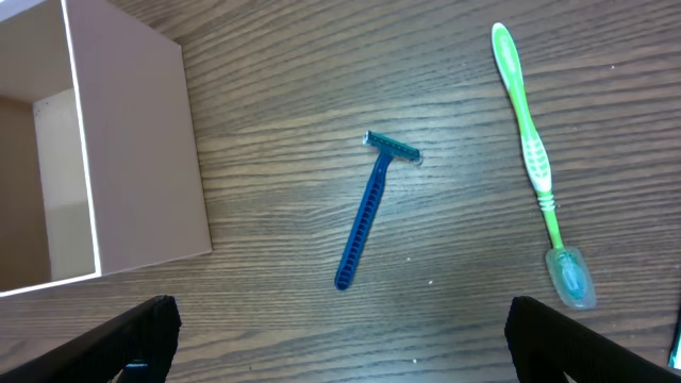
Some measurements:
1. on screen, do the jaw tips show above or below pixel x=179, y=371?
Above.
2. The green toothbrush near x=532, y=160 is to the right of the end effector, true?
Yes.
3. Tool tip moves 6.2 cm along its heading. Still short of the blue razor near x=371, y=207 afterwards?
Yes.
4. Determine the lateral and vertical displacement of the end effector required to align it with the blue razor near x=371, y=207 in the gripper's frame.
Right 2.4 cm, down 4.5 cm.
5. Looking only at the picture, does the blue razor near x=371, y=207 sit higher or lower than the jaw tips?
Higher.
